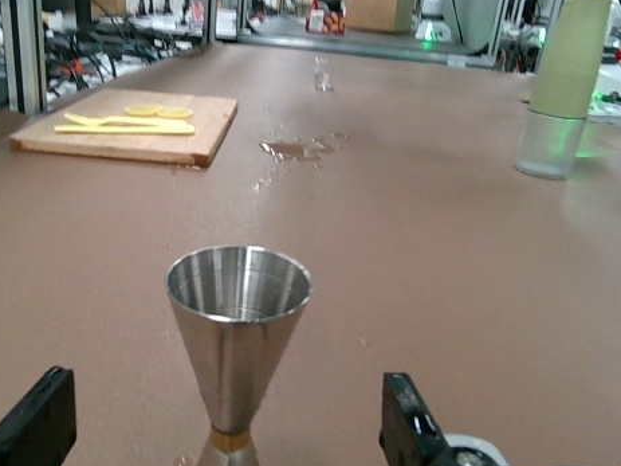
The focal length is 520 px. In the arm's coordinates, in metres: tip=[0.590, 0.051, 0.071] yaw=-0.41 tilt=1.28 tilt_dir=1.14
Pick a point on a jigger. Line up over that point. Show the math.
Jigger: at (238, 353)
Where the gripper would land: (230, 381)
Error right in the picture ≈ 0.002 m
Error up in the picture ≈ -0.002 m
Picture right, in the arm's axes = (cos(yaw), sin(yaw)) = (cos(-0.41), sin(-0.41)) = (0.917, -0.399)
Picture up, in the arm's axes = (-sin(yaw), cos(yaw)) = (0.399, 0.917)
Move = error right × picture right + error up × picture up = 0.002 × (0.917, -0.399) + (-0.002) × (0.399, 0.917) = (0.001, -0.003) m
New position = tip + move = (0.590, 0.051) + (0.001, -0.003) = (0.591, 0.048) m
Length of the move = √(0.001² + (-0.003)²) = 0.003 m
Lined up to begin with (within 0.02 m)? 0.003 < 0.02, so yes
